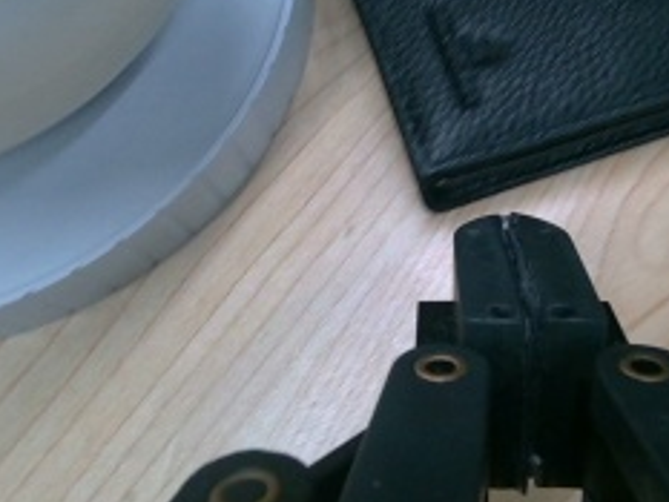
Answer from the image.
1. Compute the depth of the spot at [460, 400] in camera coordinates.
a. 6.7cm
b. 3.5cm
a. 6.7cm
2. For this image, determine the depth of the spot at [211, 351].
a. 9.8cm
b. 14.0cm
b. 14.0cm
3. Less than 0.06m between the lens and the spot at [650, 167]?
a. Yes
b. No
b. No
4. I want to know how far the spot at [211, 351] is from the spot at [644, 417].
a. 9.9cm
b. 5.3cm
a. 9.9cm
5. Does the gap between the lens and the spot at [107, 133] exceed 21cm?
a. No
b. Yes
a. No
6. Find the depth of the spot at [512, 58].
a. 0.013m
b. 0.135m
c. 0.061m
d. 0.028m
b. 0.135m
